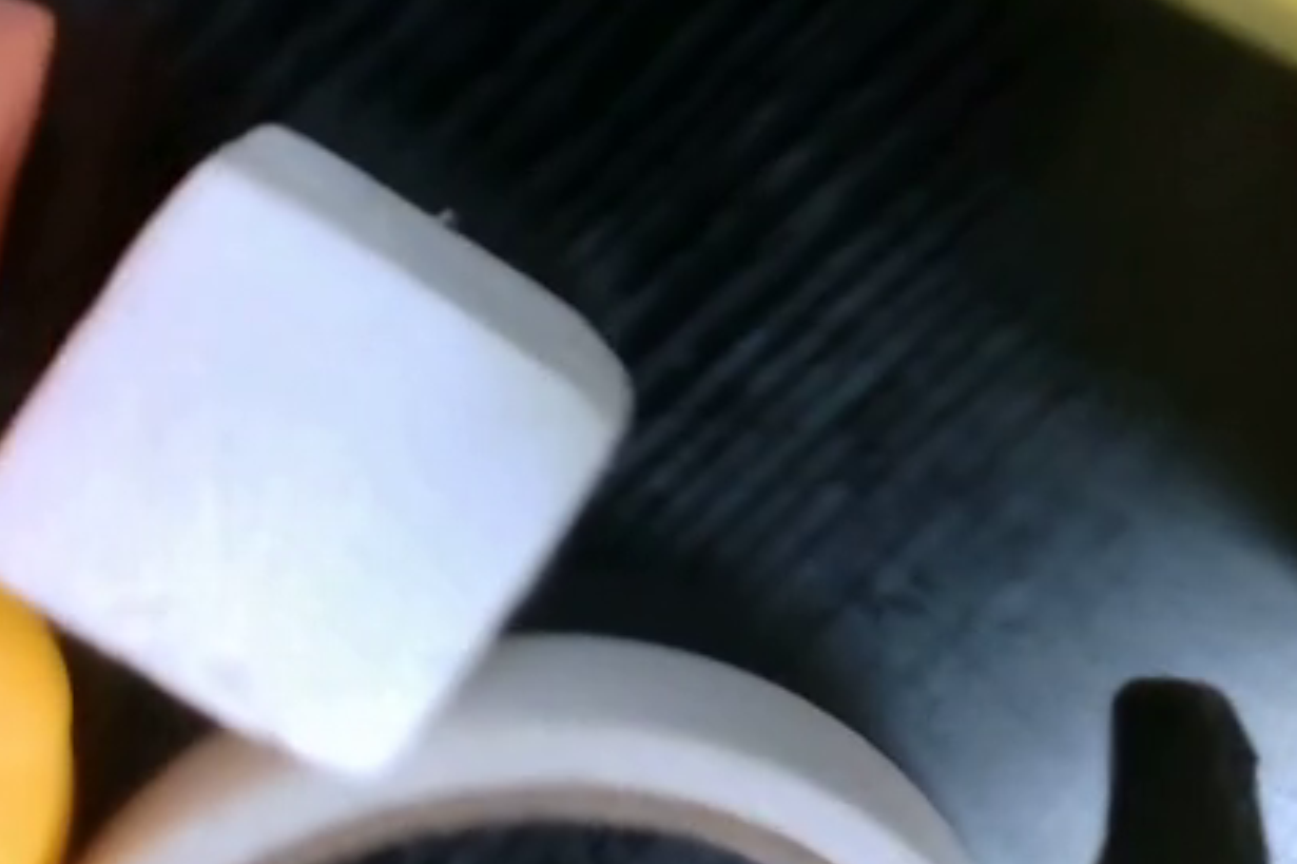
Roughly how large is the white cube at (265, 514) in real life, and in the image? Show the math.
Real size ≈ 4.3 cm
Edges: (156, 679), (454, 231)
Size in pixels = √((454 - 156)² + (679 - 231)²) = 538 px
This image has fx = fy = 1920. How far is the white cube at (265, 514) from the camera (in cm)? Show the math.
Depth = focal length × real size / size in pixels = 1920 × 4.3 / 538 = 15.3 cm
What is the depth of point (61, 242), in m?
0.175
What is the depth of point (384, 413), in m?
0.153
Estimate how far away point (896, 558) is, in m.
0.191
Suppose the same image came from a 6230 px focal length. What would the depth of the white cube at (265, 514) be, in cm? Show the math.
Depth = focal length × real size / size in pixels = 6230 × 4.3 / 538 = 49.8 cm
